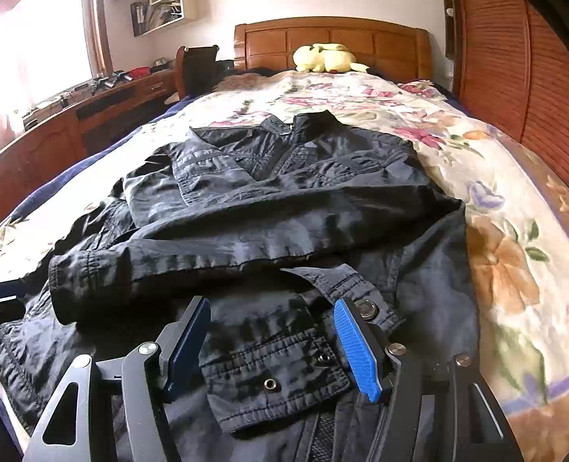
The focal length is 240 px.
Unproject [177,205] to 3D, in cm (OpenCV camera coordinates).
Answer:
(-13.6, -3.4, 29.2)

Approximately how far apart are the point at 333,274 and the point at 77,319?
22.8 centimetres

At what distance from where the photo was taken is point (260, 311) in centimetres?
17.1

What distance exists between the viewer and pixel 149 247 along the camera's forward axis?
185mm

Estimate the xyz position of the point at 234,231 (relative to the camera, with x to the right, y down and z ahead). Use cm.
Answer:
(-4.6, 0.0, 22.1)

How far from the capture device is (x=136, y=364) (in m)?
0.06

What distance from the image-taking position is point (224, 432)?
10.5 centimetres

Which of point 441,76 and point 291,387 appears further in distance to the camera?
point 441,76

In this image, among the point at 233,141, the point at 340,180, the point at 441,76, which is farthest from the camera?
the point at 441,76

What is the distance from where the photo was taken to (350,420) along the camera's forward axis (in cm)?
11.0

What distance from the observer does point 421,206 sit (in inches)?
9.38

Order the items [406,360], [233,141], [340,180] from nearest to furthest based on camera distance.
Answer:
1. [406,360]
2. [340,180]
3. [233,141]

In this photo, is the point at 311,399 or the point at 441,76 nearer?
the point at 311,399

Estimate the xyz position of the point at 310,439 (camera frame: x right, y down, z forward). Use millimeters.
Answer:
(17, 118, 103)

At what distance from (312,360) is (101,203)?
388mm

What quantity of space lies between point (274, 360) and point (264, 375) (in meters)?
0.01

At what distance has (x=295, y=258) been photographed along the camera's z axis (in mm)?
199

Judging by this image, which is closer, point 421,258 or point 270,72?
point 421,258

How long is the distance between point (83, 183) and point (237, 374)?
674mm

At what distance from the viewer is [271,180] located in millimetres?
318

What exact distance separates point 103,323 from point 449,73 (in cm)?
210.1

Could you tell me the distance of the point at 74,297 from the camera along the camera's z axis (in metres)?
0.14

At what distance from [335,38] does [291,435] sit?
185.6 cm
